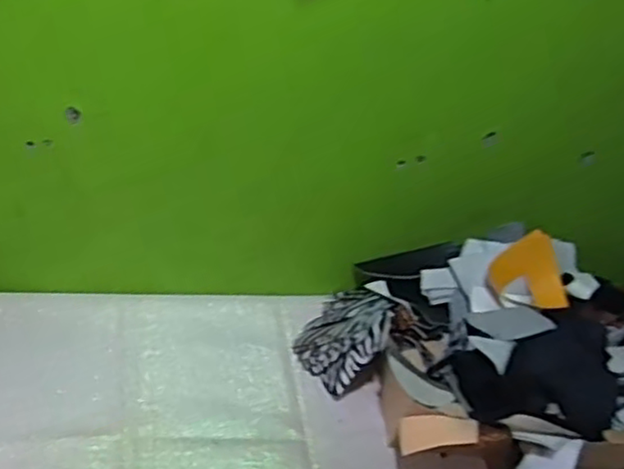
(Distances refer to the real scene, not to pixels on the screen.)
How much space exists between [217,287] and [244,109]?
0.34 meters

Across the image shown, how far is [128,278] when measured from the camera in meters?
1.06

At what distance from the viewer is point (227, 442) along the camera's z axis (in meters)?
0.90

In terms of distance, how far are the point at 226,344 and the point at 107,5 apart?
1.753 ft

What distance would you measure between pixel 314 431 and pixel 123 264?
1.322 ft

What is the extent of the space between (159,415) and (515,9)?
2.246ft

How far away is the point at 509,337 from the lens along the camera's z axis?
96.2 centimetres

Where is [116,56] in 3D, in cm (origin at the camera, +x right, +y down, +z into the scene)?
(-25.6, -23.0, 84.3)

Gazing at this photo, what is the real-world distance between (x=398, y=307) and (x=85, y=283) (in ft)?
1.63

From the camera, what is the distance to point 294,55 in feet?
2.80

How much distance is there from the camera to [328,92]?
0.90 meters

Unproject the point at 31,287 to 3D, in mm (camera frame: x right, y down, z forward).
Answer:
(-466, 85, 1013)

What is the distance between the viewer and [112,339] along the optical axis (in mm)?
983

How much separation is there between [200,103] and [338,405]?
48.0 cm

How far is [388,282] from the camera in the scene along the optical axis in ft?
3.48

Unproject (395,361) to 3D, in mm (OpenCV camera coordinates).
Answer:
(105, 176, 925)

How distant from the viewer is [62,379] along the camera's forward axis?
90.5cm

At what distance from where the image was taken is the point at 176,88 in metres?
0.89
